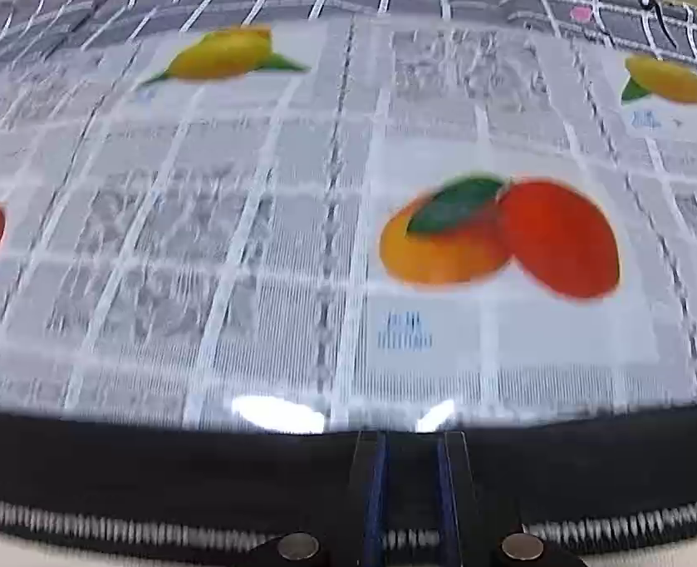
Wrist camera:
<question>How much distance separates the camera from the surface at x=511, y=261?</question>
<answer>162 mm</answer>
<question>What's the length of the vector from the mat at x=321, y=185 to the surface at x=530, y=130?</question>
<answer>94 mm</answer>
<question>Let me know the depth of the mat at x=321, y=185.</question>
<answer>187 mm</answer>
